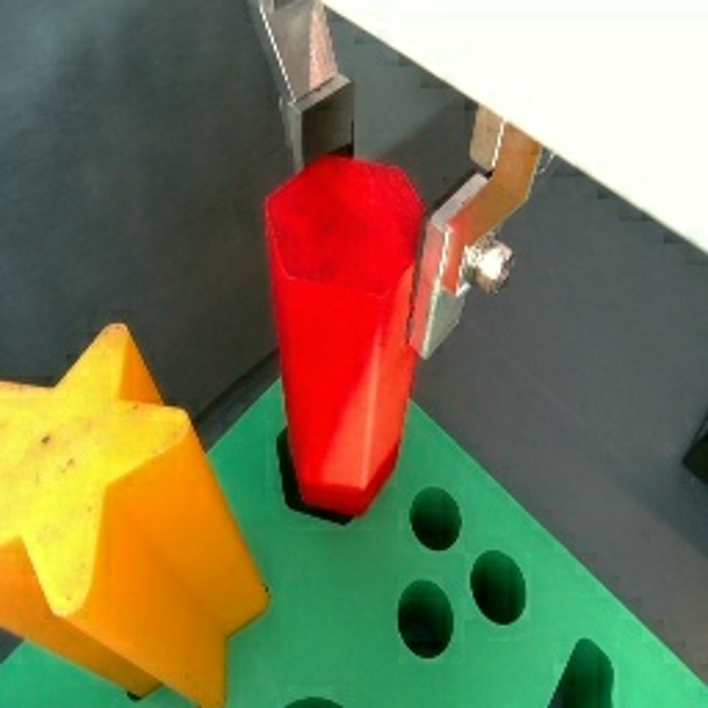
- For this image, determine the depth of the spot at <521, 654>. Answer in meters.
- about 0.162 m
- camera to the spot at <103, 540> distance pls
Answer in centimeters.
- about 8.7 cm
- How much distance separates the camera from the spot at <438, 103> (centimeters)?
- about 34.8 cm
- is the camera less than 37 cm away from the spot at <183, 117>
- yes
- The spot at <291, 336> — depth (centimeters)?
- about 13.2 cm
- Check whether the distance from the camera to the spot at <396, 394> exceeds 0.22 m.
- no
